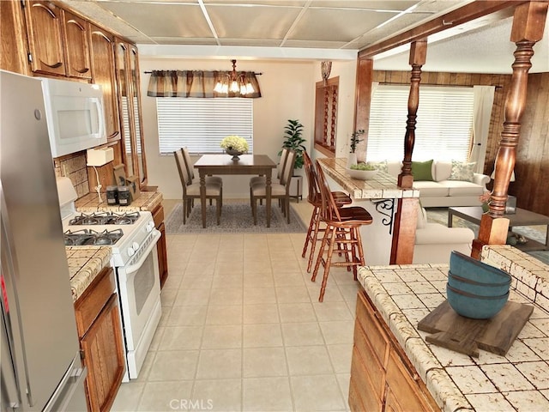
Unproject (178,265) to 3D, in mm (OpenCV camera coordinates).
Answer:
(-971, 605, 3840)

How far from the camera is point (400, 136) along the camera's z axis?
651cm

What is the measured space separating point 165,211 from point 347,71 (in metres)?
3.36

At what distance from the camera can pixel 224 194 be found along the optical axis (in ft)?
22.3

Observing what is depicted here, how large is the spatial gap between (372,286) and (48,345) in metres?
1.17

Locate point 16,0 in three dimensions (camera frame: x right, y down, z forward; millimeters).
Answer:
(-1150, -916, 1687)

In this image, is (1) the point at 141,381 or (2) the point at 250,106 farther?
(2) the point at 250,106

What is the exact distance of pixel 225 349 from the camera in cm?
251

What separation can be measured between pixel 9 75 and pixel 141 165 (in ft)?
8.86

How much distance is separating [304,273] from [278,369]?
143 cm

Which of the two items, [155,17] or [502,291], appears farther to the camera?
[155,17]

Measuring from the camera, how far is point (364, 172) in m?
3.22

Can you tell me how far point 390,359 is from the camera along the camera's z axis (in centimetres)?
132

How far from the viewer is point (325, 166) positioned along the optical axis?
3.94 m

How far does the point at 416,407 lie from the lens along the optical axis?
3.70 feet

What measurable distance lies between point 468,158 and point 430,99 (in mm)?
1260

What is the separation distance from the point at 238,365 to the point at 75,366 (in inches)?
44.1

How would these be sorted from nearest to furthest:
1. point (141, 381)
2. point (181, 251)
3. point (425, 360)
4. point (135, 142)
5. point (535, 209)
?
1. point (425, 360)
2. point (141, 381)
3. point (135, 142)
4. point (181, 251)
5. point (535, 209)

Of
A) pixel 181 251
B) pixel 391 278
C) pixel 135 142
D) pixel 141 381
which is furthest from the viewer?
pixel 181 251

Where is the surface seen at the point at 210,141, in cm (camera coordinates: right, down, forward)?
(-111, -112, 655)

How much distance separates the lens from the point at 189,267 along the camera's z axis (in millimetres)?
3807

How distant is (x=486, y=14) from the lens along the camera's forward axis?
200 cm
